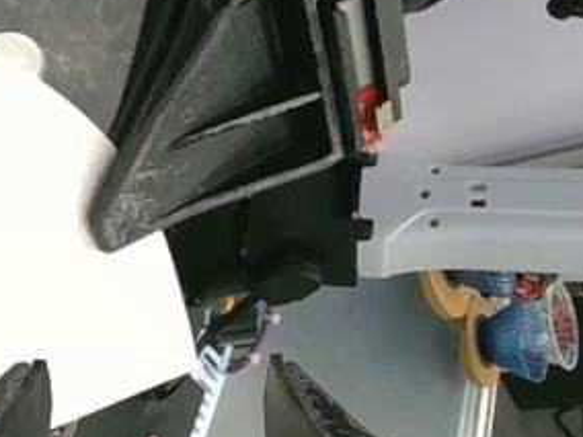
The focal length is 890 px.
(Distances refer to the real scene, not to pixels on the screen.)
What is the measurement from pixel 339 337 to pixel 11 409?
696mm

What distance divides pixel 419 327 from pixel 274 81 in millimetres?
696

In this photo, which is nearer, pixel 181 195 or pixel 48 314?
pixel 48 314

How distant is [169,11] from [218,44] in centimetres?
2.0

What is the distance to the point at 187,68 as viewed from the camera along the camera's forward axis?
0.26 m

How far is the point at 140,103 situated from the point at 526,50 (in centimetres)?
60.4

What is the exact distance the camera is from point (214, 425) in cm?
62.2

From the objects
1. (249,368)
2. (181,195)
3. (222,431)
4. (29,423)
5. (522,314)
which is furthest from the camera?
(522,314)

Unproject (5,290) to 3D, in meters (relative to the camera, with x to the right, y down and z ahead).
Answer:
(-0.078, 0.020, 0.234)

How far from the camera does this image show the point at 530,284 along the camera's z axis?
1.06 metres

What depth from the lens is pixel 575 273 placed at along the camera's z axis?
0.52m

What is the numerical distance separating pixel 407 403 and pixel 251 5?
684 millimetres

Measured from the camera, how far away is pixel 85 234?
260 mm

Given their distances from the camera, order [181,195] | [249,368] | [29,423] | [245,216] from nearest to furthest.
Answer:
1. [29,423]
2. [181,195]
3. [245,216]
4. [249,368]

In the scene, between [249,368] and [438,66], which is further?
[438,66]

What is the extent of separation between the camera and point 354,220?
1.708 ft

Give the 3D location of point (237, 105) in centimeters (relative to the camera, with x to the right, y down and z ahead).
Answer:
(-1.7, -3.4, 27.2)

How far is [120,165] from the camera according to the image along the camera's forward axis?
0.857 ft

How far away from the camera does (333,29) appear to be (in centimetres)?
26.0

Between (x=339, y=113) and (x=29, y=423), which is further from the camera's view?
(x=339, y=113)

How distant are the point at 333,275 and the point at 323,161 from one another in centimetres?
24.9

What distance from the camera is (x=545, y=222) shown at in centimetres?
50.7

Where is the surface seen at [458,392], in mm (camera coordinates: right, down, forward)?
(180, 193, 1001)
